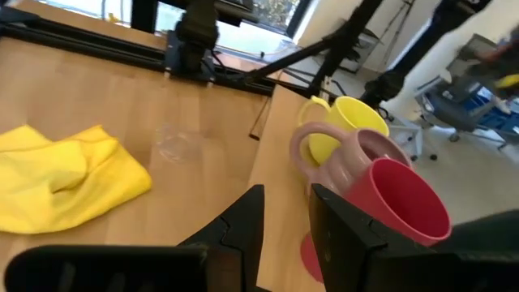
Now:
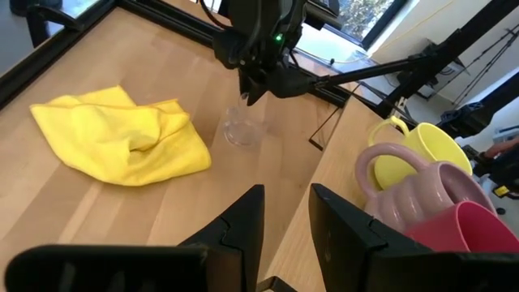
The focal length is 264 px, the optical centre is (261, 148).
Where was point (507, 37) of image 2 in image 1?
[405, 7]
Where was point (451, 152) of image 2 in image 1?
[369, 118]
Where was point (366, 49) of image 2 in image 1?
[291, 37]
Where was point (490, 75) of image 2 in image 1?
[399, 43]
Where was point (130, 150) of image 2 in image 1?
[54, 192]
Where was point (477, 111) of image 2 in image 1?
[390, 77]
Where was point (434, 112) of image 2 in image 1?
[362, 83]
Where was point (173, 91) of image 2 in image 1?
[95, 117]
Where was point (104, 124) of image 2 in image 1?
[14, 171]
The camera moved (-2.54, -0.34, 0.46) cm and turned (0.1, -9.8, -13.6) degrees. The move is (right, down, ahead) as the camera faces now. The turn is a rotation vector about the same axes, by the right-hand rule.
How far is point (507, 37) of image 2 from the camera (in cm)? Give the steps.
Match in image 1: (405, 7)
Lens distortion: small
With the camera's turn undone = (405, 7) rotated by (-0.1, 9.8, 13.6) degrees = (505, 38)
Disparity in x = 505 - 507 = -2 px, too small to triangulate
Estimated depth ≈ 289.8 cm
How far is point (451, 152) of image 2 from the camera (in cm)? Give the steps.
Match in image 1: (369, 118)
Lens distortion: small
With the camera's turn undone = (369, 118) rotated by (-0.1, 9.8, 13.6) degrees = (430, 150)
Disparity in x = 430 - 451 = -21 px
Pixels from centre = 430 - 261 = 169 px
Depth = (focal length * move right - pixels from centre * move ahead) / disparity = (264 * (-2.54) - 169 * 0.46) / (-21) = (-670.56 - 77.74) / (-21) = -748.3 / (-21) = 35.6 cm
